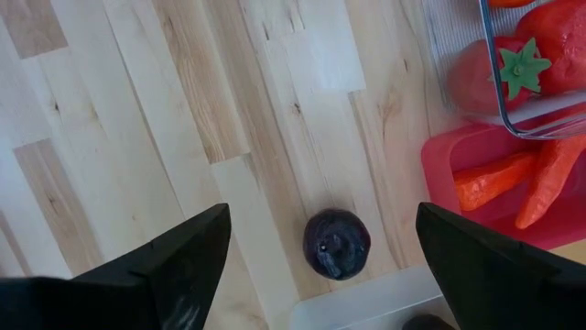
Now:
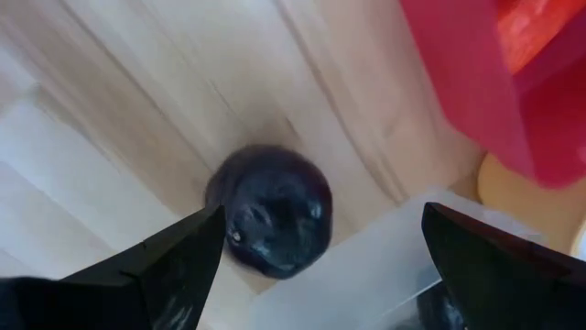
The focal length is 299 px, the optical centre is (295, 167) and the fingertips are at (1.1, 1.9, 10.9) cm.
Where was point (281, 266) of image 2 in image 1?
[335, 272]
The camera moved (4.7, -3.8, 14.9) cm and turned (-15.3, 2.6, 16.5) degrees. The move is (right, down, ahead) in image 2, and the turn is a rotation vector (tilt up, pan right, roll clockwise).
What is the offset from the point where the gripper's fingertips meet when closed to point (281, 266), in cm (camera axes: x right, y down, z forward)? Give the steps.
Match in image 1: (335, 272)
Lens distortion: small
Corrected for the turn = (335, 272) rotated by (15.3, -2.6, -16.5) degrees = (335, 176)
Parallax in y = 176 - 266 = -90 px
Pixels from centre = 176 - 167 = 9 px
Depth = (focal length × move down - pixels from centre × move ahead) / parallax = (299 × (-3.8) - 9 × 14.9) / (-90) = (-1136.2 - 134.1) / (-90) = -1270.3 / (-90) = 14.1 cm
Right of the camera = (x - centre x) × depth / focal length = (281 - 295) × 14.1 / 299 = -0.7 cm
Down from the camera = (y - centre y) × depth / focal length = (266 - 167) × 14.1 / 299 = 4.7 cm
Offset = (right, down, depth) - fingertips = (-0.7, 4.7, 14.1) - (1.1, 1.9, 10.9) = (-1.8, 2.8, 3.2) cm
Is that point where the fingertips would close? no
